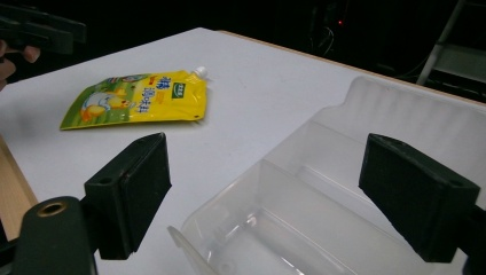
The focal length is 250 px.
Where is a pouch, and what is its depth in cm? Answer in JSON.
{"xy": [138, 97], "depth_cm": 37.5}
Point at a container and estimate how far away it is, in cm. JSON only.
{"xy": [321, 201], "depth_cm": 17.3}
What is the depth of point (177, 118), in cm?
33.6
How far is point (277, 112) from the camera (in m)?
0.362
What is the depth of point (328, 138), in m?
0.234
